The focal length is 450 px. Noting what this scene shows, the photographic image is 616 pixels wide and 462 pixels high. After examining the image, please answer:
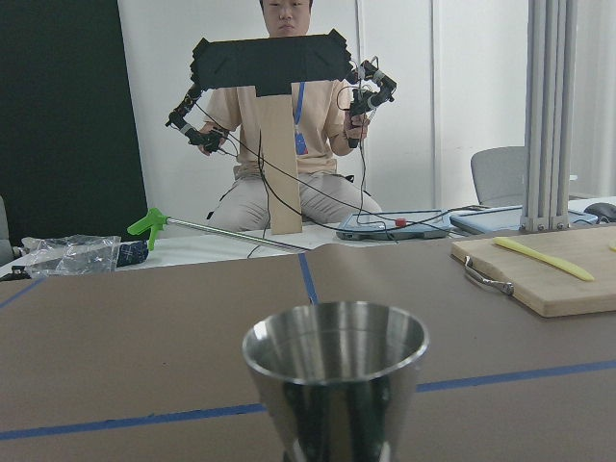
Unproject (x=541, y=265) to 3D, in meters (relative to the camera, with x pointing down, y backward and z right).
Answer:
(0.037, -0.522, 0.271)

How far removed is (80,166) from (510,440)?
8.166ft

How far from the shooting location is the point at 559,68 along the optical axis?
0.660m

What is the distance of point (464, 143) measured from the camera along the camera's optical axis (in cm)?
266.7

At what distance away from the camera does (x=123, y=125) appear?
2329mm

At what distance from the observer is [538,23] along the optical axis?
25.48 inches

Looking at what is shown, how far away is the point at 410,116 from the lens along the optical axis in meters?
2.604

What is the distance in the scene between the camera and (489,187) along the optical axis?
7.406 feet

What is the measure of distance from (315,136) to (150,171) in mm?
1123

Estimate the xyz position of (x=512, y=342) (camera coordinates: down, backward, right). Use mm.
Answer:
(94, -386, 176)

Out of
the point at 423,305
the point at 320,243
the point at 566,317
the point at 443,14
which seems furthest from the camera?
the point at 443,14

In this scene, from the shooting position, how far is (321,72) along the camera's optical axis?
1.237 meters

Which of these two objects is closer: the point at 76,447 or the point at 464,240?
the point at 76,447

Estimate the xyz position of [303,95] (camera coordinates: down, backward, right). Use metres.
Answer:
(-0.536, -1.742, -0.019)

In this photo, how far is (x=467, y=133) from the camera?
2655 mm

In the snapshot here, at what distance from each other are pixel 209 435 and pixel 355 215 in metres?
1.077

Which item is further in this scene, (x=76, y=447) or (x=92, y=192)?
(x=92, y=192)

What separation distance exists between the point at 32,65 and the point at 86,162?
20.46 inches

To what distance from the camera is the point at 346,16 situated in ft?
8.014

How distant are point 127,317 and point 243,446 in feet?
0.933

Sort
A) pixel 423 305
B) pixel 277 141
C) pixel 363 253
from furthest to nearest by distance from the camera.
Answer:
pixel 277 141
pixel 363 253
pixel 423 305

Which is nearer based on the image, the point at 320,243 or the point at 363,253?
the point at 363,253

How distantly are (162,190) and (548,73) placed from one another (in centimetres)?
216.3
